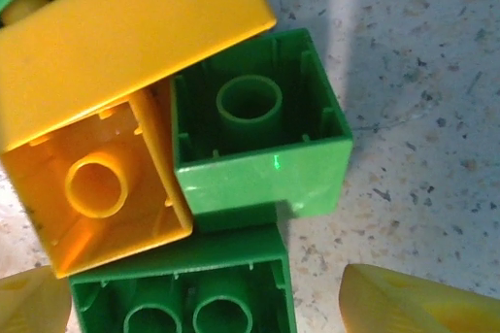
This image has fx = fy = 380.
Query: Which side of the fingers is the overturned green brick at pixel (260,135) on, and how far over in inches?
Result: right by 0.4 inches
Query: Which side of the fingers is the overturned curved yellow brick at pixel (105,52) on, and how far over in inches?
Result: left by 0.7 inches
Query: From the wrist camera's point of view, how high or low is the overturned curved yellow brick at pixel (105,52) relative to the gripper's aim in inches?
Result: up by 2.3 inches
